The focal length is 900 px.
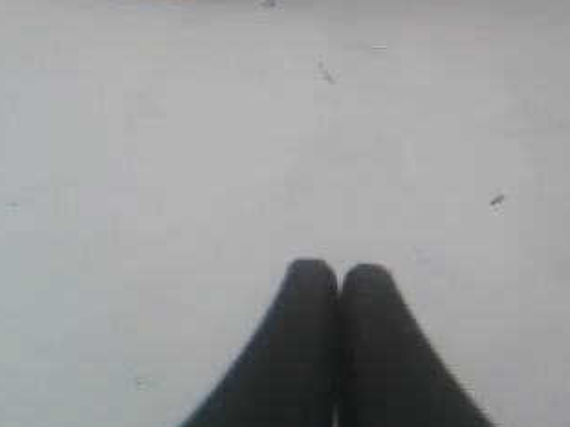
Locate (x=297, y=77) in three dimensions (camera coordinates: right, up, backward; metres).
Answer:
(0.006, 0.063, -0.416)

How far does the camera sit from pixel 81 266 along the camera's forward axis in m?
0.340

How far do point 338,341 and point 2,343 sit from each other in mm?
242

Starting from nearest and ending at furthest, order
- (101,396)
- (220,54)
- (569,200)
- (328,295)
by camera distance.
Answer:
(328,295) < (101,396) < (569,200) < (220,54)

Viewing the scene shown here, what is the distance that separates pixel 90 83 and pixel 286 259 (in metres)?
0.144

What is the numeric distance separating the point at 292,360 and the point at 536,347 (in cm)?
22.9

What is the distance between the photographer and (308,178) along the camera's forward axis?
0.368m

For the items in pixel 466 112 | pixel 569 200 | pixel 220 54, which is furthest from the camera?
pixel 220 54

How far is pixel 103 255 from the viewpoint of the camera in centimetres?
34.3

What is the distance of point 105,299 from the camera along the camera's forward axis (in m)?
0.328

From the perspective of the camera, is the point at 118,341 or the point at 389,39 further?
the point at 389,39

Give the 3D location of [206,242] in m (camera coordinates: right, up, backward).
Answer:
(-0.029, -0.011, -0.346)

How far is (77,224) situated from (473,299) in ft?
0.497

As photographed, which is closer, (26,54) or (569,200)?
(569,200)

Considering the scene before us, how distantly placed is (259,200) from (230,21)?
13.1 centimetres

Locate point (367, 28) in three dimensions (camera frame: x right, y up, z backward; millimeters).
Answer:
(41, 92, -444)

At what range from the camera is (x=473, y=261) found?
0.332 metres

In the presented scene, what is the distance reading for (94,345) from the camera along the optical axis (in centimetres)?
31.4

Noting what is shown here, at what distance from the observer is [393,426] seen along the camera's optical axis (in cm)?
8.2

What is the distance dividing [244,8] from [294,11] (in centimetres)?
2.6

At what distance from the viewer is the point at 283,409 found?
84 millimetres

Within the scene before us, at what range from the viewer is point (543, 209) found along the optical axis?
1.148 feet

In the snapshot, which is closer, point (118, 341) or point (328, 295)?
point (328, 295)
